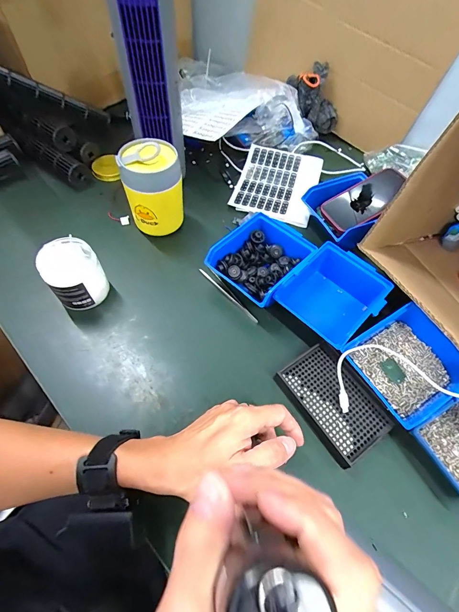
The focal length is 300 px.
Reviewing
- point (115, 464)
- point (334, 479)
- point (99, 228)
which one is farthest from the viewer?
point (99, 228)

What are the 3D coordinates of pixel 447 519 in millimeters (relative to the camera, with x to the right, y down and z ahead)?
(247, 241, 346)

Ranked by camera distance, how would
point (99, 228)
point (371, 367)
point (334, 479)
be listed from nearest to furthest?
point (334, 479)
point (371, 367)
point (99, 228)

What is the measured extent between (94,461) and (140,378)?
5.60 inches

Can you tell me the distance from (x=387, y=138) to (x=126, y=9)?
2.004 ft

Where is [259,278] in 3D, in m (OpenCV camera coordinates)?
(0.048, -0.044, 0.486)

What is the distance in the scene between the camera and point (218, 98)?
67.2cm

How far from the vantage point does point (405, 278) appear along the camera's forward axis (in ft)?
1.433

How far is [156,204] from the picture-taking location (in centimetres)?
48.0

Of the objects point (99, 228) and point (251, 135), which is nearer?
point (99, 228)

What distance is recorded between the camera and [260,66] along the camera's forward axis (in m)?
0.793

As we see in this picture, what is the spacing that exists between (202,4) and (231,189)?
2.483 ft

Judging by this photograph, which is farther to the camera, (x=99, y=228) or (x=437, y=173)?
(x=99, y=228)

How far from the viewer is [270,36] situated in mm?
726

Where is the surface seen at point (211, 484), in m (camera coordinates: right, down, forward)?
(-0.008, 0.078, 0.133)

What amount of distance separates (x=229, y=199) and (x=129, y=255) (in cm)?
22.1

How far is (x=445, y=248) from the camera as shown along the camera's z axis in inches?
20.64

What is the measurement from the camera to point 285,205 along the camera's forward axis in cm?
60.4

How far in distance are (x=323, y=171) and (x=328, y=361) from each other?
1.433 ft

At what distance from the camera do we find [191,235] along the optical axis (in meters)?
0.573

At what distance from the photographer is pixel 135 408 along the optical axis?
0.397 meters

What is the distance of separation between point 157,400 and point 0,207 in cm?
49.6

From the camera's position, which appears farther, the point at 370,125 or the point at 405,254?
the point at 370,125
